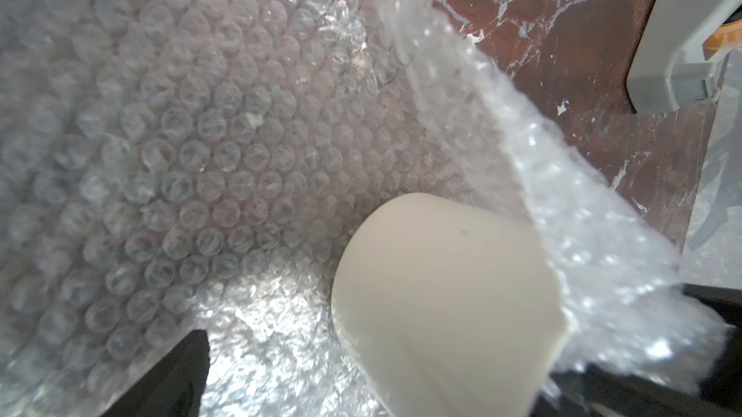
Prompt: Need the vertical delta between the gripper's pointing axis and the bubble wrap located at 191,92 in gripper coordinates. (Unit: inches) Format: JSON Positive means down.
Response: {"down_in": -2.7}

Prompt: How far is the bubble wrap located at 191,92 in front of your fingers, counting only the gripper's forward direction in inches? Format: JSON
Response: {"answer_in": 1.3}

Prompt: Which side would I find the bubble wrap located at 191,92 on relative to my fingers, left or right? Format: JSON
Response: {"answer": "left"}

